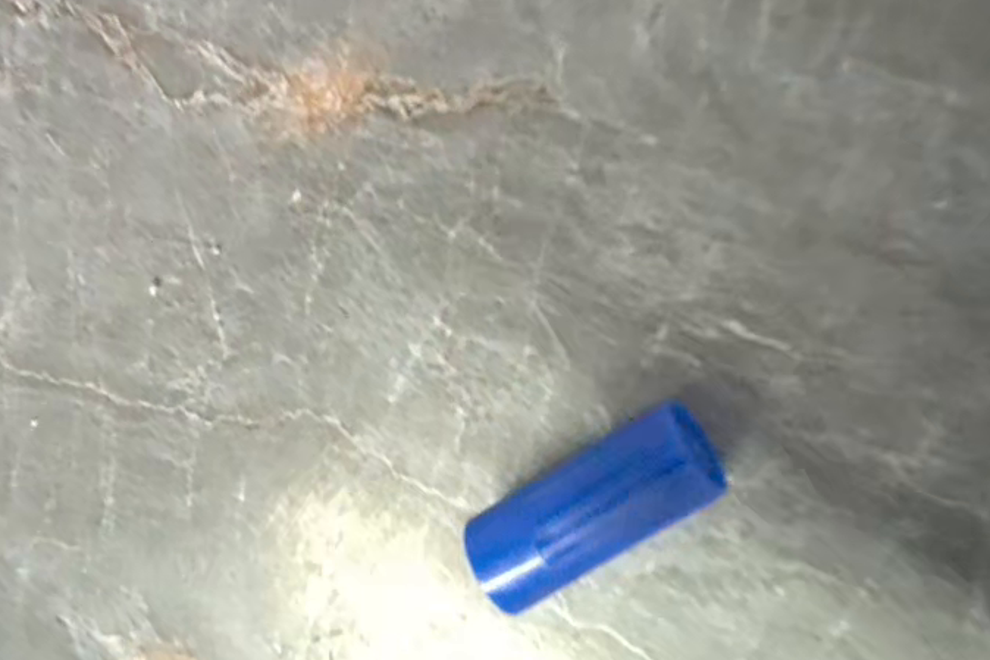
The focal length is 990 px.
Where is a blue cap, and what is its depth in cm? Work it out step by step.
Pixel: (598, 507)
Edge pixels: (473, 576), (709, 440)
Apparent size = √((709 − 473)² + (576 − 440)²) = 272 px
Physical size ≈ 3.6 cm
Distance from the camera = focal length × physical size ÷ apparent size = 990 × 3.6 ÷ 272 = 13.1 cm
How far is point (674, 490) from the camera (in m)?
0.125
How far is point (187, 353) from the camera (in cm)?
17.4
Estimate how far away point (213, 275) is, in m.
0.171
